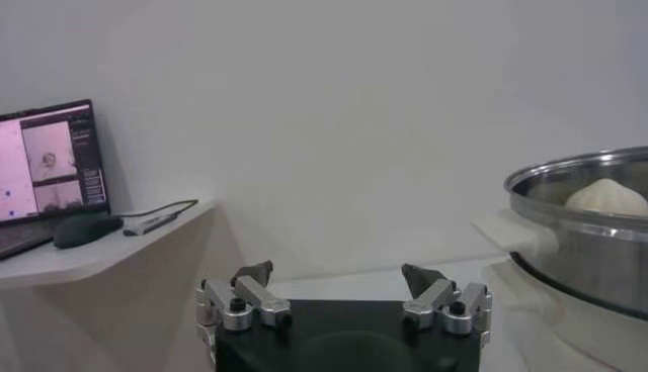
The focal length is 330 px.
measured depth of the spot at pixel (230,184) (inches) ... 28.4
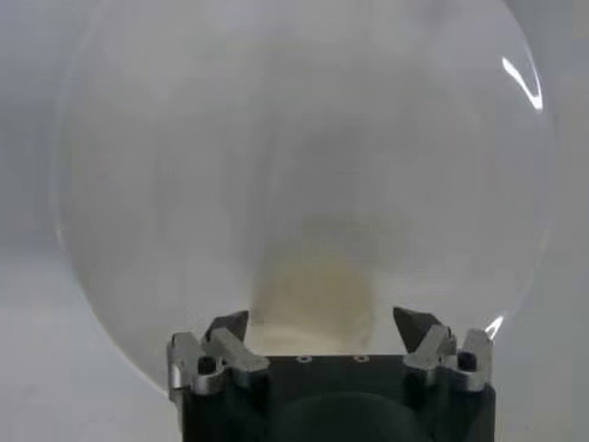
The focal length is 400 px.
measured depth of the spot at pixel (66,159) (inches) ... 8.1
